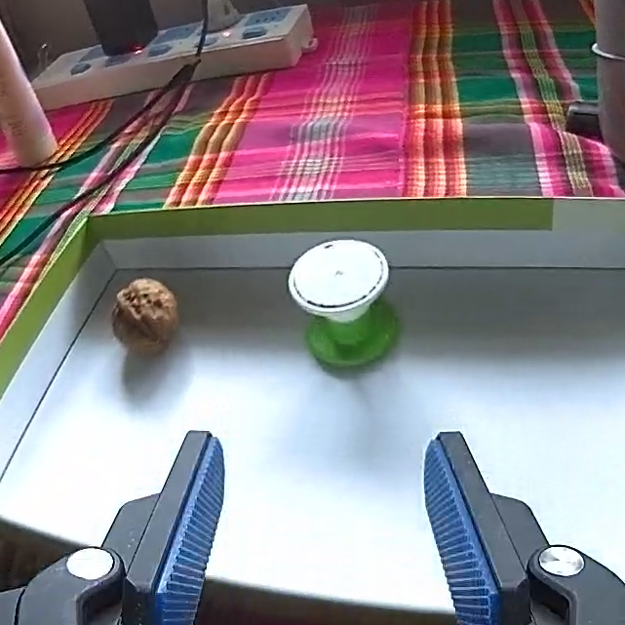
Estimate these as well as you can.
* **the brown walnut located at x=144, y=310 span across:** 28 millimetres.
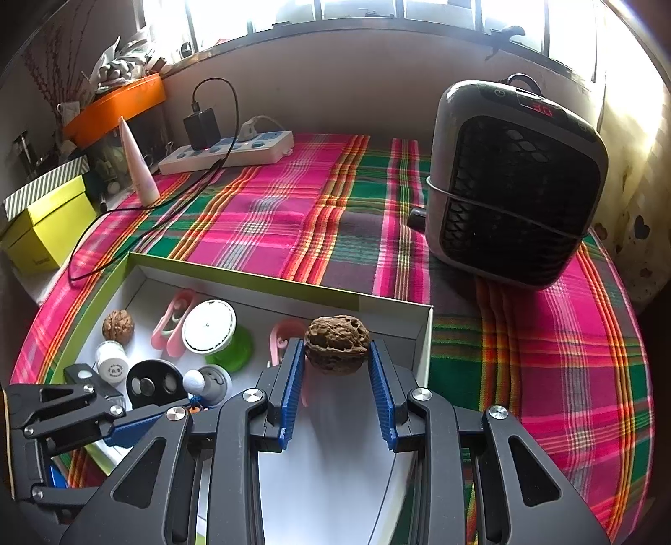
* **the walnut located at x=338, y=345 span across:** 28 millimetres.
